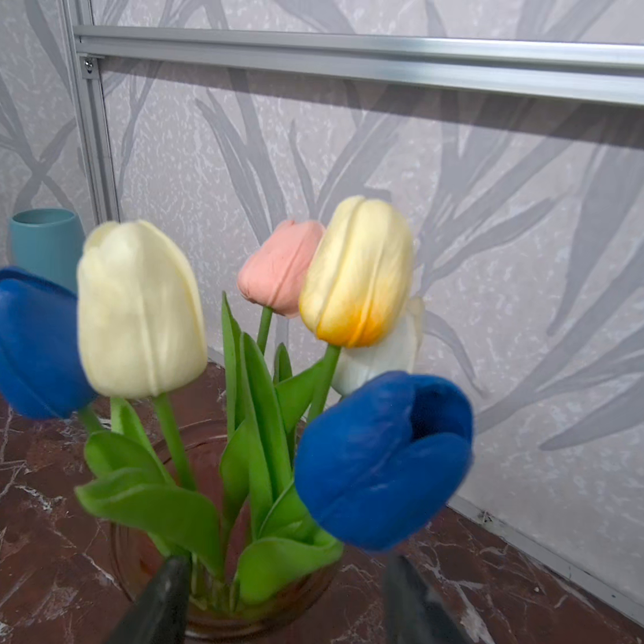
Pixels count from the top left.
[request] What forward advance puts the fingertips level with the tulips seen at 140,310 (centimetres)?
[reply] The tulips seen at 140,310: 2.6 cm.
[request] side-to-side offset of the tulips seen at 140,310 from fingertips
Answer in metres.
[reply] Approximately 0.032 m to the left.
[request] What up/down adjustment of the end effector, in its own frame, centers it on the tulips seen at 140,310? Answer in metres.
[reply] You'd move 0.053 m up.
